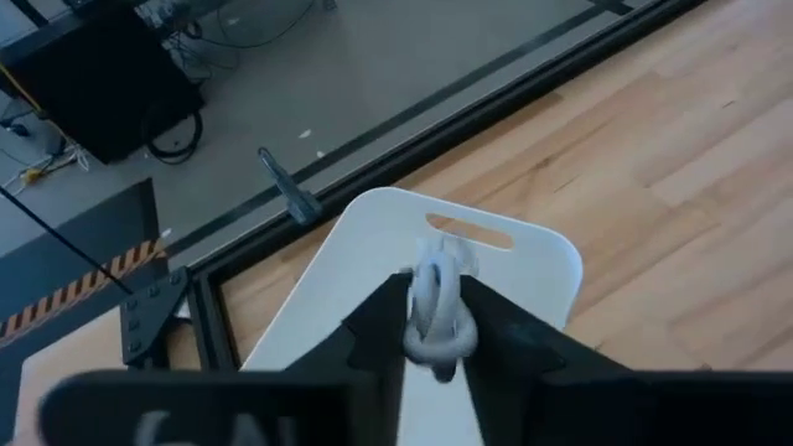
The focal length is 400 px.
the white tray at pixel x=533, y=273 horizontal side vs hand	right
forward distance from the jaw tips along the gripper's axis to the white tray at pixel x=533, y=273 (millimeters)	116
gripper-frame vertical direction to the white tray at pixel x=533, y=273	down
